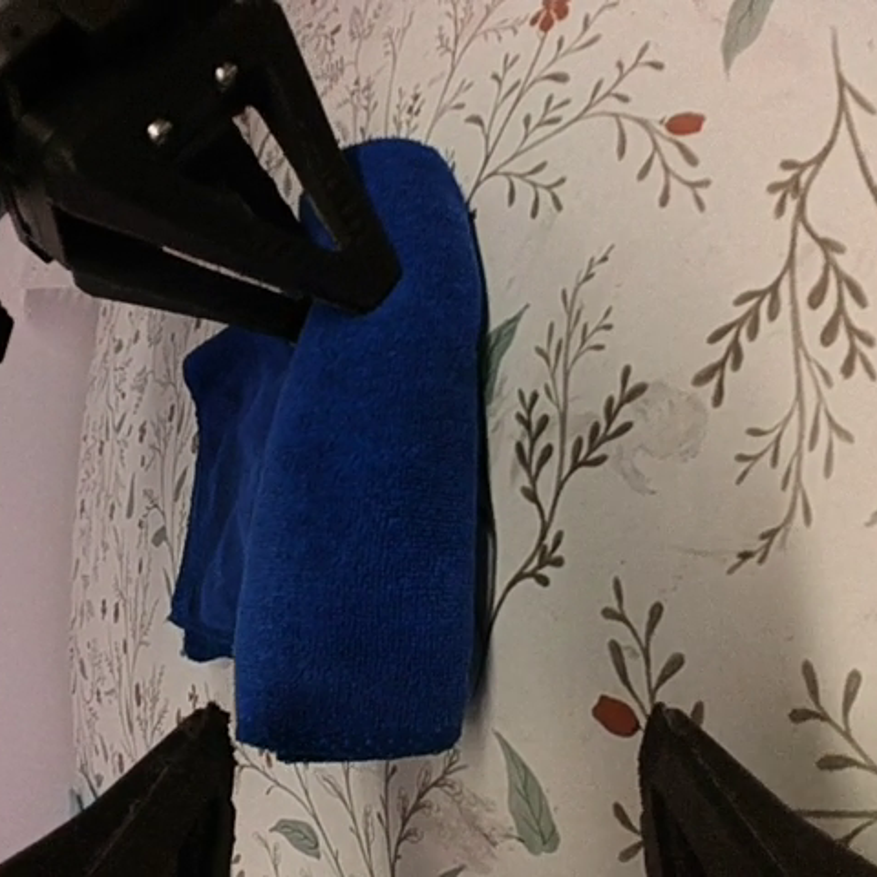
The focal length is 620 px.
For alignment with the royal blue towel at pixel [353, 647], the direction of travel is left.
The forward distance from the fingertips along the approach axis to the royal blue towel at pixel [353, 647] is 0.029 meters.
